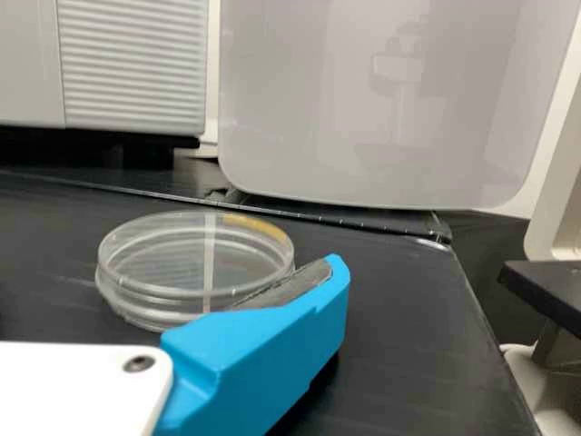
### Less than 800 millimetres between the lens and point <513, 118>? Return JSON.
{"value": true}

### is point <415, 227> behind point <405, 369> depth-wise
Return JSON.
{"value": true}

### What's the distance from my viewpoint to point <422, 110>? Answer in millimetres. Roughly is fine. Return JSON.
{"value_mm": 306}

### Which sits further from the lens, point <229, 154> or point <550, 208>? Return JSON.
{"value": "point <229, 154>"}

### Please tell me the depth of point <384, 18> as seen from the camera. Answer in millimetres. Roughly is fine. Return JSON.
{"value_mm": 279}

